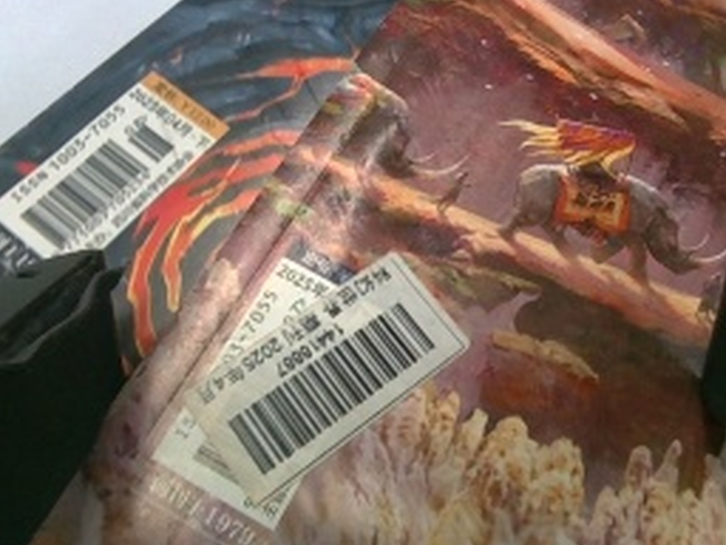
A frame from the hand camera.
the spot at [577, 32] vs the spot at [693, 523] depth delta: 33mm
d(the white barcode sticker at [341, 373], the spot at [310, 256]): 18mm
estimated depth of the white barcode sticker at [341, 373]: 88mm
nearer to lens (the spot at [219, 427] / the spot at [143, 114]): the spot at [219, 427]
